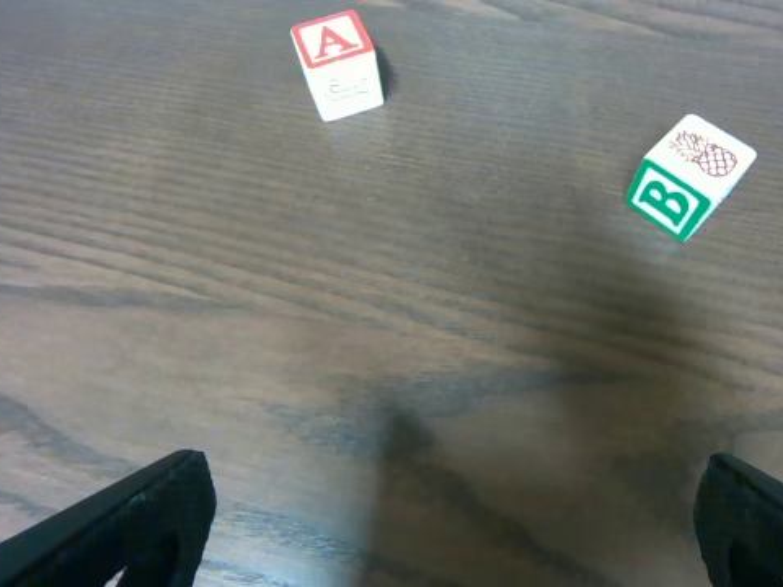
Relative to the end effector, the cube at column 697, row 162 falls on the right.
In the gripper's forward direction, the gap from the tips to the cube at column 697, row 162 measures 12.3 centimeters.
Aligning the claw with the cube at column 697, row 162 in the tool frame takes 9.1 centimeters to the right and 3.1 centimeters up.
